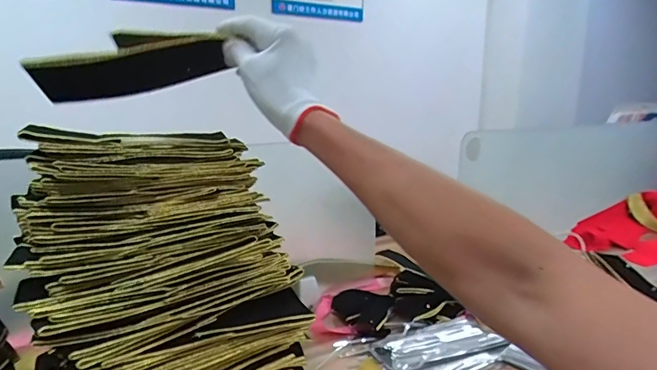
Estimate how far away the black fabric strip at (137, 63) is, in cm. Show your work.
Endpoints: (29, 76), (224, 38)
True size ≈ 20.9 cm
Apparent size = sqrt((224 - 29)^2 + (76 - 38)^2) = 199 px
Focal length ≈ 450 px
Depth = focal length * true size / apparent size = 450 * 20.9 / 199 = 47.3 cm
